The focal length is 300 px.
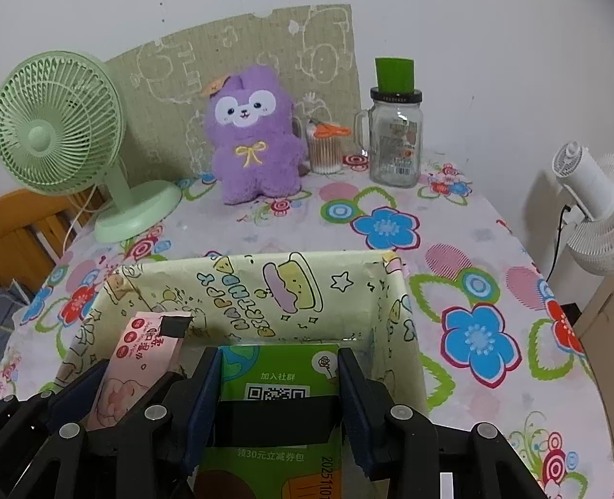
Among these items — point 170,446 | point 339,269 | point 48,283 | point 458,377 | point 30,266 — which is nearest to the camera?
point 170,446

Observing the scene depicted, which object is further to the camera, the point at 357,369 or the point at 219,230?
the point at 219,230

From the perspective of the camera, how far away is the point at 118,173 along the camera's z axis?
406 millimetres

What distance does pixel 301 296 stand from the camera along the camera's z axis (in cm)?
18.6

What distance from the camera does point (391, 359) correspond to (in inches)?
5.25

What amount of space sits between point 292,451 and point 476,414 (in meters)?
0.169

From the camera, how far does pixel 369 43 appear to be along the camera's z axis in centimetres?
40.6

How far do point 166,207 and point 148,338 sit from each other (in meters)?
0.351

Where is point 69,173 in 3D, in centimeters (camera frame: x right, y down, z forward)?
(-30.6, -11.2, 28.9)

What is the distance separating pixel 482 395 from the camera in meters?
0.181

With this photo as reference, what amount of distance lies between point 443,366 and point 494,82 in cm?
54.6

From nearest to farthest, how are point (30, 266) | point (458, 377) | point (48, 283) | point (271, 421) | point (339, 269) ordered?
point (271, 421) < point (339, 269) < point (458, 377) < point (48, 283) < point (30, 266)

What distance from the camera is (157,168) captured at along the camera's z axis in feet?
1.728

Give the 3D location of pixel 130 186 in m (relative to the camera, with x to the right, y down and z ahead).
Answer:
(-0.368, -0.143, 0.542)

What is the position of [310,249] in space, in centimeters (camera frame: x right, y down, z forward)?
(0.4, -0.1, 33.4)

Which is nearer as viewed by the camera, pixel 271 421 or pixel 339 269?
pixel 271 421

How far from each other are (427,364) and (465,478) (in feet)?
0.548

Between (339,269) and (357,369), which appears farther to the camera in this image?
(339,269)

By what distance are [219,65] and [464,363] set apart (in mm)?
530

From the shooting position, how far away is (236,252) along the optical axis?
34.3cm

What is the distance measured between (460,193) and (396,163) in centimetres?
11.1

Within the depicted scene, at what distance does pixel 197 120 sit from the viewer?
1.566 feet

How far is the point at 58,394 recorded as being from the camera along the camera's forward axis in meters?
0.088
